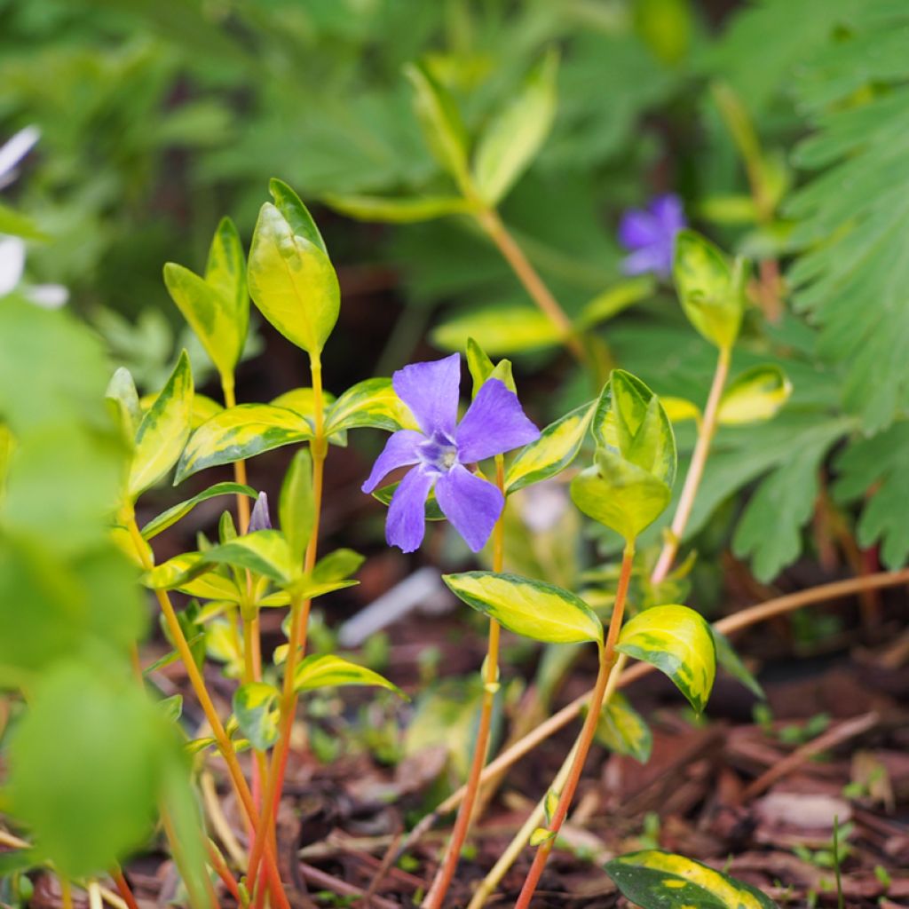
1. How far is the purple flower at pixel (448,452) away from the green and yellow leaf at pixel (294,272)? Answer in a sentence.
Between the purple flower at pixel (448,452) and the green and yellow leaf at pixel (294,272), the distance is 3.3 centimetres.
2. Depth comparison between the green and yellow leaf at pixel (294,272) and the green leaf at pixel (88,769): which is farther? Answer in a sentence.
Given the green and yellow leaf at pixel (294,272) and the green leaf at pixel (88,769), the farther one from the lens is the green and yellow leaf.
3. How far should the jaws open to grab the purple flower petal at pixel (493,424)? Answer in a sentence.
The physical width of the purple flower petal at pixel (493,424) comes out to 0.9 centimetres.
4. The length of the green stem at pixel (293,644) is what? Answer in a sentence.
The physical length of the green stem at pixel (293,644) comes to roughly 7.5 centimetres.
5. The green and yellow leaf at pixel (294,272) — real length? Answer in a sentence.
The estimated length of the green and yellow leaf at pixel (294,272) is 2.5 centimetres.
